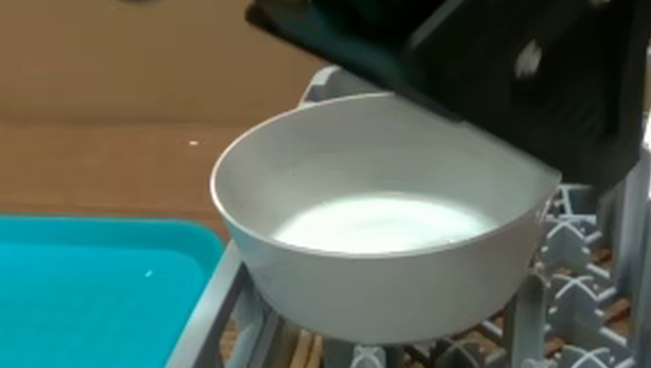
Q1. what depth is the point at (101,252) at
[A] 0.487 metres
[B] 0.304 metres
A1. [A]

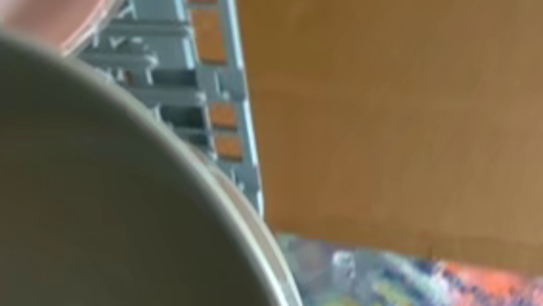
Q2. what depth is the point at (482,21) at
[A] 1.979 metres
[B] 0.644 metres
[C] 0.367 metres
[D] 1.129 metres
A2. [B]

